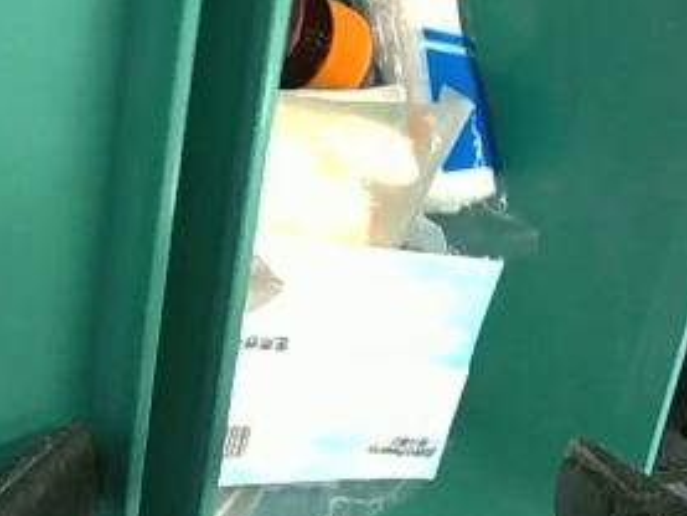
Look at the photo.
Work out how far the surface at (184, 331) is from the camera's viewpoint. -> 0.141m
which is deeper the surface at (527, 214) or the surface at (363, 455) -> The surface at (527, 214)
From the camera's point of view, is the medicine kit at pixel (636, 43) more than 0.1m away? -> Yes
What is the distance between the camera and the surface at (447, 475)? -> 0.261m
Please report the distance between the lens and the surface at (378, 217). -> 0.216m
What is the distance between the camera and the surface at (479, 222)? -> 0.261m
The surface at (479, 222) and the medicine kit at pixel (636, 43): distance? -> 0.059m
